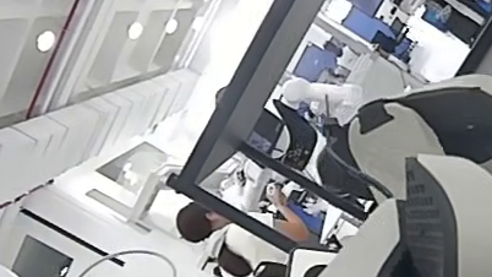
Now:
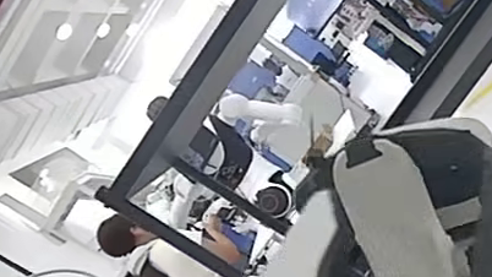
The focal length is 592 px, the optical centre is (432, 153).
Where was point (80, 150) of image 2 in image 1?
[158, 143]
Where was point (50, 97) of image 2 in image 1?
[127, 94]
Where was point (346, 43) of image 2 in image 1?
[405, 19]
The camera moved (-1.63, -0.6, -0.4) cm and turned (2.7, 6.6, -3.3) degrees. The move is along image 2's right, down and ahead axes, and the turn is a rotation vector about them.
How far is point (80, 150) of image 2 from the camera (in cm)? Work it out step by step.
In image 1: (158, 143)
Lens distortion: too large to triangulate
Depth by eye: about 482.2 cm
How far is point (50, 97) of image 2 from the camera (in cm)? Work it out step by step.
In image 1: (127, 94)
Lens distortion: too large to triangulate
Depth by eye: about 454.1 cm
